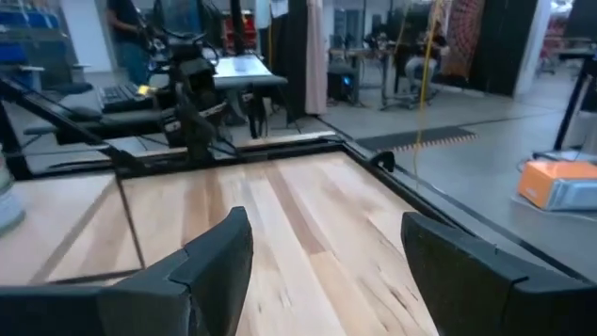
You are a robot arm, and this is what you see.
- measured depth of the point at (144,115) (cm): 97.1
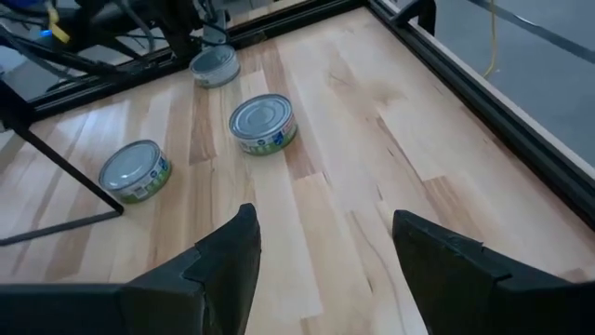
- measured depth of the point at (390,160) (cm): 33.5
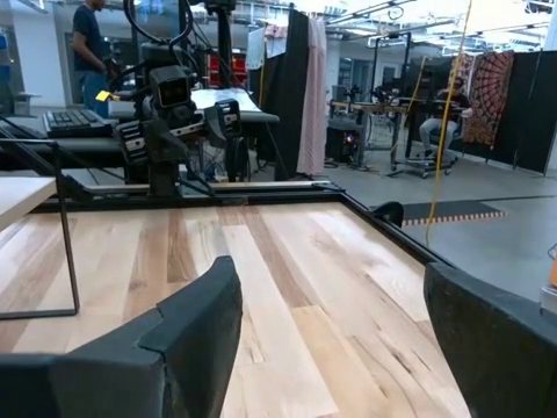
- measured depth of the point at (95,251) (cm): 54.8
